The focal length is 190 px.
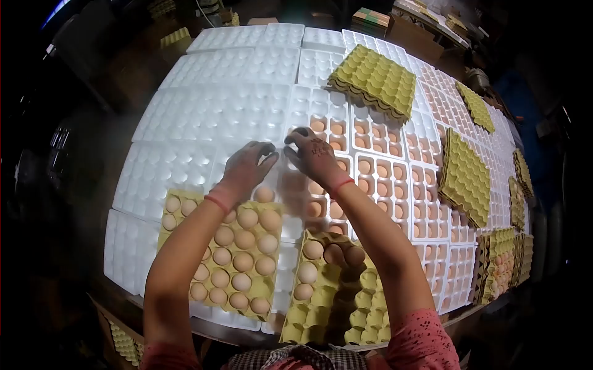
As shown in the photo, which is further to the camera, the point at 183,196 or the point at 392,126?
the point at 392,126

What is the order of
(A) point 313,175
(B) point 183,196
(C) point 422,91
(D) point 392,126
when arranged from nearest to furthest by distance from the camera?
(A) point 313,175 < (B) point 183,196 < (D) point 392,126 < (C) point 422,91

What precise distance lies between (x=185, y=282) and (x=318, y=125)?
20.40 inches

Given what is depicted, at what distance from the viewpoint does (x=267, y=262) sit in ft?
1.209

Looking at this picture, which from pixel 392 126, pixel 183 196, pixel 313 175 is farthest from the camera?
pixel 392 126

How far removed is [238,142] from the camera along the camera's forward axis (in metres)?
0.516

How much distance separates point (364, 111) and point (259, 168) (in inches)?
16.38

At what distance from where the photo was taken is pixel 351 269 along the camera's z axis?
14.42 inches

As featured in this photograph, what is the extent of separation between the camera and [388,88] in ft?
1.661

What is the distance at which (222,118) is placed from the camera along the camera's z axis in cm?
54.2

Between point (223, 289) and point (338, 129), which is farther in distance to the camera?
point (338, 129)

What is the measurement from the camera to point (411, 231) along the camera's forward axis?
43.8 cm

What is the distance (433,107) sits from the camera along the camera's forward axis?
1.991 ft

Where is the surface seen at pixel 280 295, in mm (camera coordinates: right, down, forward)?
(-19, 268, 393)

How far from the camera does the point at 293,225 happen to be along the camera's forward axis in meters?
0.497

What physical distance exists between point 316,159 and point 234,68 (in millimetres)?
549

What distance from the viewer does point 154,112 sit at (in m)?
0.550

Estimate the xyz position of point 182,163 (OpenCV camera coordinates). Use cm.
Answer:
(-30.2, -5.3, 48.2)

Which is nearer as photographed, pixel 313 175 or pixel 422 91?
pixel 313 175

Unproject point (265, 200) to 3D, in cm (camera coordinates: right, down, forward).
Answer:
(-5.3, 4.3, 44.3)

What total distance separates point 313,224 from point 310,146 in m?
0.189

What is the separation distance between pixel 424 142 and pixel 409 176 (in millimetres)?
183

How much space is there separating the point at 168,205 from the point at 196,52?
2.421 ft
